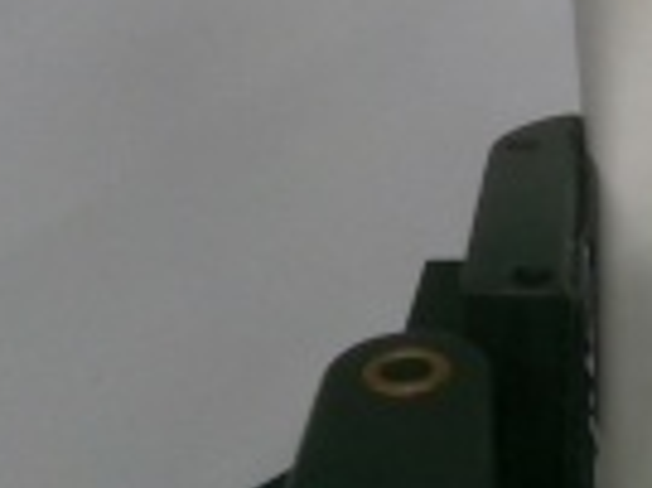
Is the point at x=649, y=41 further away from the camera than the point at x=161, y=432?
No
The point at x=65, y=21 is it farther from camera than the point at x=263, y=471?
Yes
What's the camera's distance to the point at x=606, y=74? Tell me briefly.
Roughly 0.077 m from the viewpoint.
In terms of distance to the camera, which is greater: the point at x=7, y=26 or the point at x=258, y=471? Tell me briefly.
The point at x=7, y=26.
